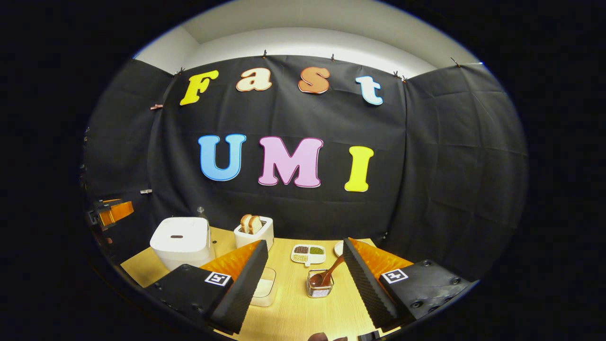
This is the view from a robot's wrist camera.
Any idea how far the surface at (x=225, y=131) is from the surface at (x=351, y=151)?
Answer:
79.0 cm.
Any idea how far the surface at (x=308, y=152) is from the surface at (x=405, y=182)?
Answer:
70.0 cm.
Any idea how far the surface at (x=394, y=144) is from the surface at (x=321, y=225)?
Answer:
79.1 cm.
